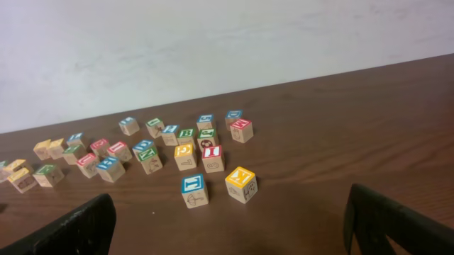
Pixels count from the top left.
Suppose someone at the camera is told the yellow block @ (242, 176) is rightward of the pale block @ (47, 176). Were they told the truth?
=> yes
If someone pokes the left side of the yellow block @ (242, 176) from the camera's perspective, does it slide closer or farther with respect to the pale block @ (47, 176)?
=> farther
